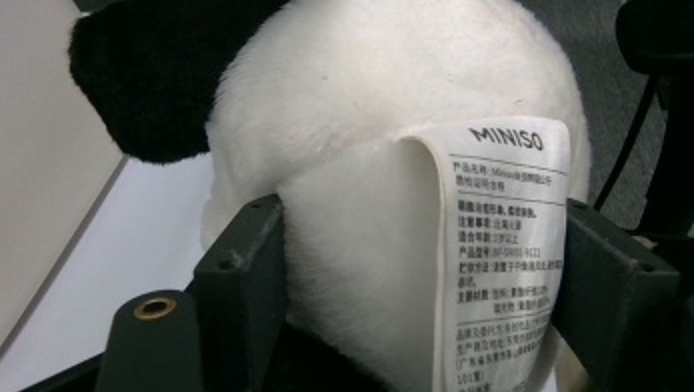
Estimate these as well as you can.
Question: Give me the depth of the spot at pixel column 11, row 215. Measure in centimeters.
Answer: 27.0 cm

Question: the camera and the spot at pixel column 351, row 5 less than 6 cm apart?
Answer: no

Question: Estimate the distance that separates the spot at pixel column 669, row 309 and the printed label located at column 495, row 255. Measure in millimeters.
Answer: 28 mm

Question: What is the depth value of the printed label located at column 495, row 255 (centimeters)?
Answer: 7.8 cm

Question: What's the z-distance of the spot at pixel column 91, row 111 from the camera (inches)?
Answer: 12.4 in

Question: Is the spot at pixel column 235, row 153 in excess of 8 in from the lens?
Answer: no

